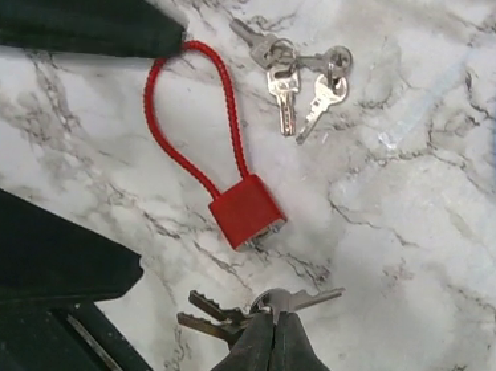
- For the log: distance between the small red block located at (244, 211) and the small silver key located at (283, 78)?
a. 5.6 cm
b. 8.4 cm
c. 12.5 cm
d. 3.7 cm
- b.
- How far back from the lens is the small silver key located at (283, 78)?
a. 30.4 cm
b. 58.7 cm
c. 15.7 cm
d. 8.1 cm
- a.
- Please work out how wide the small red block is.
a. 3.3 cm
b. 5.6 cm
- a.
- What depth would a depth sensor at the camera report for the small red block?
a. 16.0 cm
b. 28.5 cm
c. 51.0 cm
d. 9.0 cm
- b.
